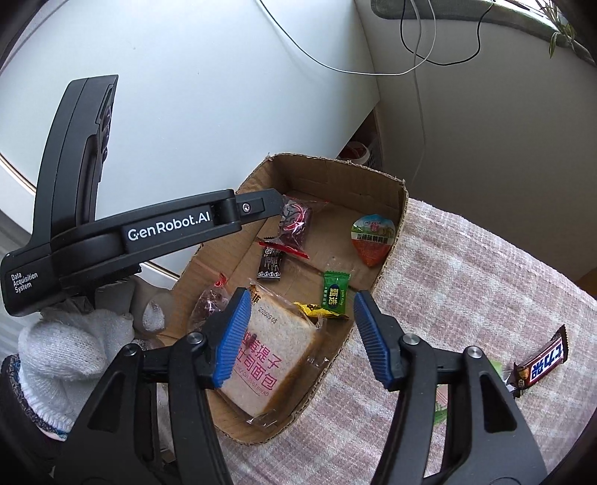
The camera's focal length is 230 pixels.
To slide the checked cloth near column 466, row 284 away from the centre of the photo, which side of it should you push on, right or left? Left
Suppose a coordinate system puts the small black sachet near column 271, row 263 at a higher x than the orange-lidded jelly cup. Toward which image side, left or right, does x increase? Left
